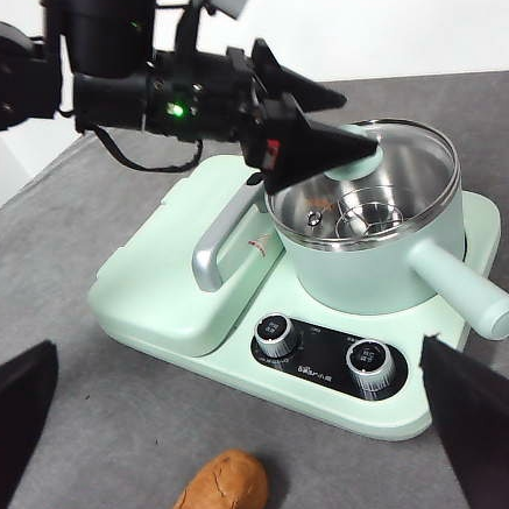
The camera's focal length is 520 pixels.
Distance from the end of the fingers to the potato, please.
12.1 in.

